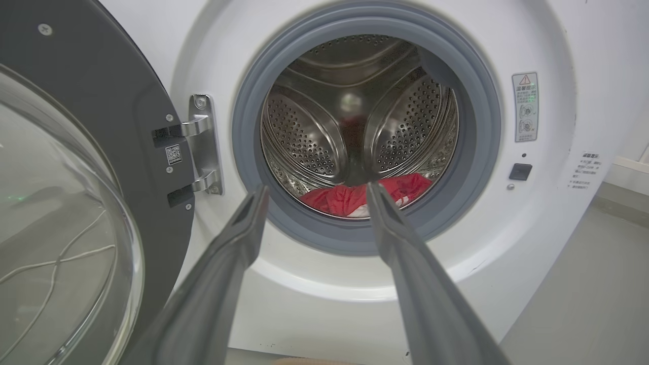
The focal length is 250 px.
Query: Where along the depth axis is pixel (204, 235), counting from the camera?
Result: Somewhere near 38.5 cm.
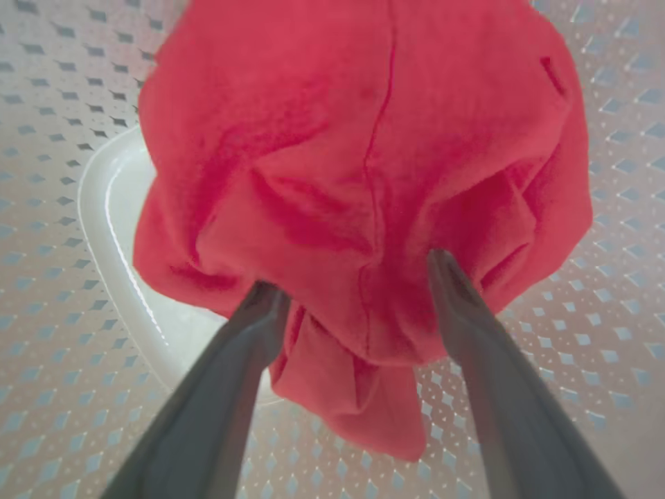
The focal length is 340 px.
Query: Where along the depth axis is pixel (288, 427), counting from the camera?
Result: Somewhere near 20.9 cm.
